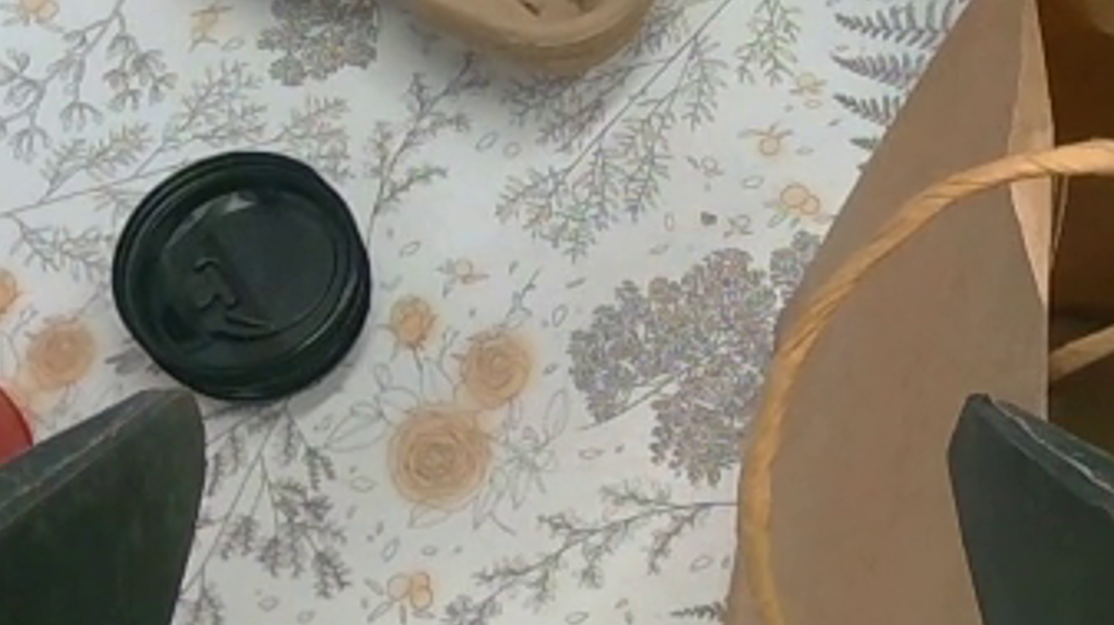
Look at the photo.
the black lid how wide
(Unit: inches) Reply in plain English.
About 3.8 in across.
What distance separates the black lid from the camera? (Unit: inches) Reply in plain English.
Around 19.4 in.
